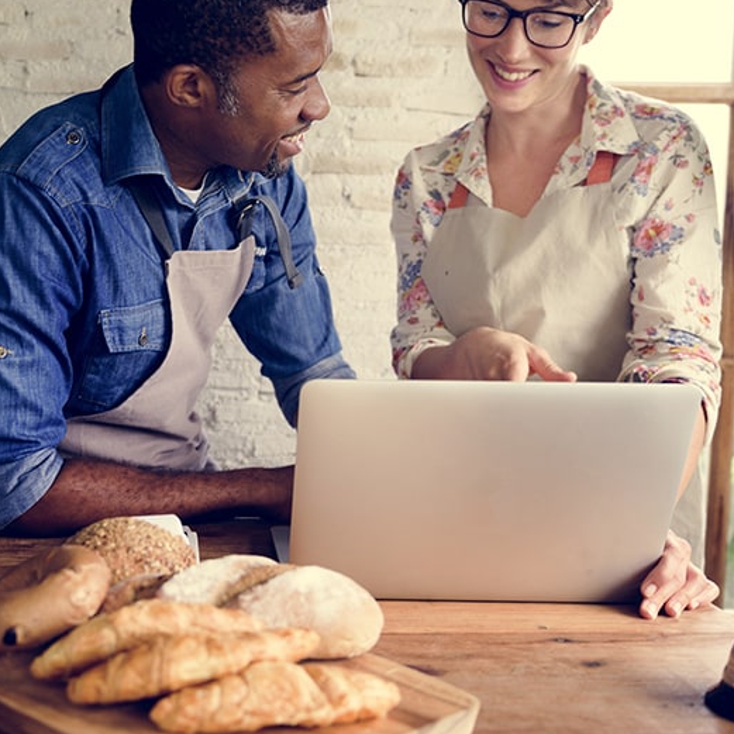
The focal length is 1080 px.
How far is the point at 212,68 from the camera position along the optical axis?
1.60 metres

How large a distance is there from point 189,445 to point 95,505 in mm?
410

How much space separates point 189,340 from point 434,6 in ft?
4.56

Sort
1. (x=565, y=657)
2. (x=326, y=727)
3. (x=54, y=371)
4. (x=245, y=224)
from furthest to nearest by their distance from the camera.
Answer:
(x=245, y=224) > (x=54, y=371) > (x=565, y=657) > (x=326, y=727)

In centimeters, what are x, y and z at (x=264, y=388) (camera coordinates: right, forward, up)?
(-27, 278, -5)

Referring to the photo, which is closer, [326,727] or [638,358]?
[326,727]

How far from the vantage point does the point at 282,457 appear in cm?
283

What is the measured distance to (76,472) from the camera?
1466 millimetres

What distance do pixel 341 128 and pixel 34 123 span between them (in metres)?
1.23

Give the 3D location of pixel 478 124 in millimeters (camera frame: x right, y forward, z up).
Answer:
(203, 1955, 442)

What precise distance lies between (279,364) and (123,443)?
1.18 feet

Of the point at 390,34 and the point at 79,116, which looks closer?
the point at 79,116

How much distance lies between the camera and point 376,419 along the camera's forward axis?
1.07m

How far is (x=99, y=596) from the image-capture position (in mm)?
880

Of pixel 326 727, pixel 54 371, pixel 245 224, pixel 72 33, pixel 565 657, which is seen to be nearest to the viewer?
pixel 326 727

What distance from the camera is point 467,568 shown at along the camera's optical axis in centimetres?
114

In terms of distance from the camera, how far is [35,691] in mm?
802

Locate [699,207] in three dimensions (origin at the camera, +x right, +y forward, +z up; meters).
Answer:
(0.54, 1.75, 0.26)

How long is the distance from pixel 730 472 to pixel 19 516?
225 cm

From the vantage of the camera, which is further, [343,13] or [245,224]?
[343,13]

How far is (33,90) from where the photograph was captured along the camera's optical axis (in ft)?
8.57

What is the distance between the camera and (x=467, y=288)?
193 cm

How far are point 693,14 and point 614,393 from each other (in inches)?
88.4
